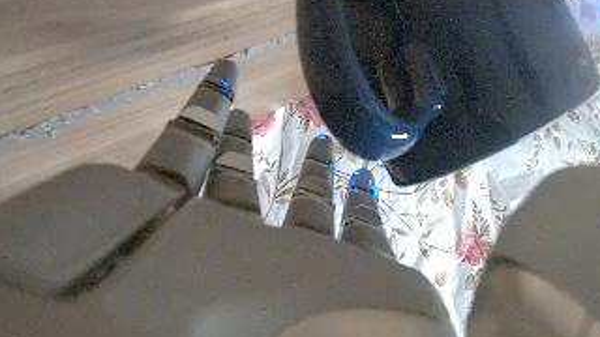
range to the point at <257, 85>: 15 inches
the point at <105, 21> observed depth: 7 inches
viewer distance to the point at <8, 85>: 7 inches
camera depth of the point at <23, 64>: 7 inches
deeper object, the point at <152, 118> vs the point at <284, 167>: The point at <284, 167>
